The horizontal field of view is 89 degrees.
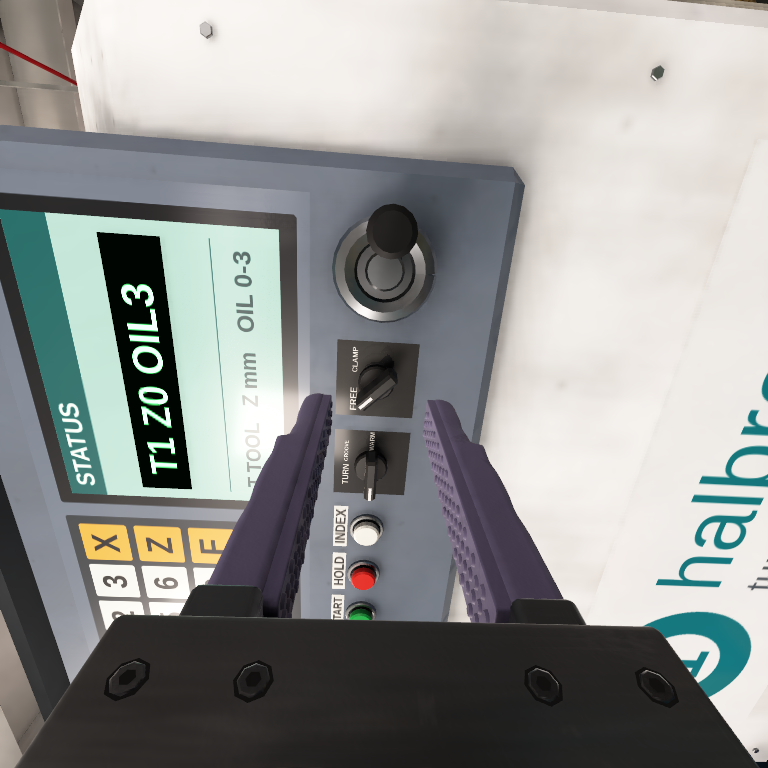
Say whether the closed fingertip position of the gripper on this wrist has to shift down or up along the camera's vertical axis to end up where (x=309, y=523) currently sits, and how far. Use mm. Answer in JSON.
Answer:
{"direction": "down", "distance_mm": 26}

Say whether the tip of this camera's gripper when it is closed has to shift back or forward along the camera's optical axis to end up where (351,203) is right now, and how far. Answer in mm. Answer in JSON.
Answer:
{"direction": "forward", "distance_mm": 82}

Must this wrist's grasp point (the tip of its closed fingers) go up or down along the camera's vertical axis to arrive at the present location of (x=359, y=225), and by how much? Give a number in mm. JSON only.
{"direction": "up", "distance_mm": 103}

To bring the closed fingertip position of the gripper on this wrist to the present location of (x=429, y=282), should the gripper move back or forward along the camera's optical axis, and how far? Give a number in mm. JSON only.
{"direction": "forward", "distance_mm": 65}

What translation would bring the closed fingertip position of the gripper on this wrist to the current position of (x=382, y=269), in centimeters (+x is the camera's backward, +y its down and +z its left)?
(-6.3, -8.1, -0.2)

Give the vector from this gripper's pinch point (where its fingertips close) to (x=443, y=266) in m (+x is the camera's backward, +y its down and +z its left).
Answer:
(-0.097, -0.093, -0.043)

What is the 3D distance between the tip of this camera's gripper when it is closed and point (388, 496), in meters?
0.184

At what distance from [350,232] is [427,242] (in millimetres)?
45

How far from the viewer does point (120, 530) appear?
1.109 feet

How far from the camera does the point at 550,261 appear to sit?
287mm

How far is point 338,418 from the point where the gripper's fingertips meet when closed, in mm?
141

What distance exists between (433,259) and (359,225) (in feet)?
0.154

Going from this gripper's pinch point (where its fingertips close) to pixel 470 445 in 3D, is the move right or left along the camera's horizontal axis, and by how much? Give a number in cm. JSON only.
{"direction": "right", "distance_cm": 3.1}

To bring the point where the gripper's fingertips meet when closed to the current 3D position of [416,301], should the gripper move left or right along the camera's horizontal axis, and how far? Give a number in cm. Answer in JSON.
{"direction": "right", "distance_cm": 2.2}

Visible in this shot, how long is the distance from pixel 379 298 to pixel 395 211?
0.275 ft

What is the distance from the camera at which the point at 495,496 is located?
10.4 centimetres

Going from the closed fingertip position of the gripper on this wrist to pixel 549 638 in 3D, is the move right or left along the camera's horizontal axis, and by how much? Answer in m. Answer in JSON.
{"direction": "right", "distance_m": 0.026}

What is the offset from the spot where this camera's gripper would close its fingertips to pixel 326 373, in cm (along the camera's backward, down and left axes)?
(-12.3, -2.1, 4.1)

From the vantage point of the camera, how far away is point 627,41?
24.0cm

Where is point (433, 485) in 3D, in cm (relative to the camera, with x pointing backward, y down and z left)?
(-32.9, 8.6, -4.2)
